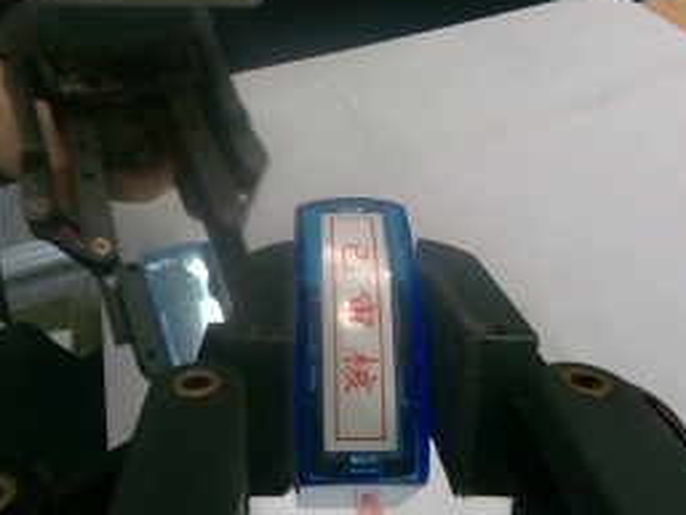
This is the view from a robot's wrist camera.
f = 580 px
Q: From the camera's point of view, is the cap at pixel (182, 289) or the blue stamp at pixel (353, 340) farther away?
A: the cap
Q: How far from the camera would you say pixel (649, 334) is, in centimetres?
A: 30.3 cm
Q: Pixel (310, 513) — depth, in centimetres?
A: 24.8 cm
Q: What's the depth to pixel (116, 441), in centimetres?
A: 27.5 cm
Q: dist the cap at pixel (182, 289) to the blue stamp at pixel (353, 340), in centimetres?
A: 10.5 cm
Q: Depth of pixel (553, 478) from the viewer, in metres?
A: 0.067 m
